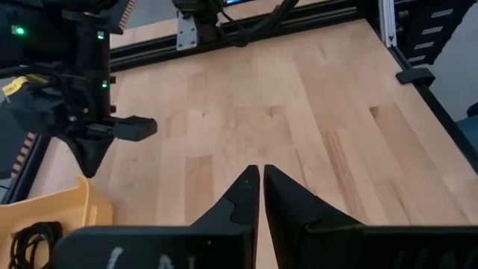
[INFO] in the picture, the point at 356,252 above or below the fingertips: below
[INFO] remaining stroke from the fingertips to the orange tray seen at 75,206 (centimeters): 23.0
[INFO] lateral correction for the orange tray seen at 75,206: left
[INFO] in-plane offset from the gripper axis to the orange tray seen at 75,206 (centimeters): left by 28.0, down by 18.5
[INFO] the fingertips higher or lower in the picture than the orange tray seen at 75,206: higher
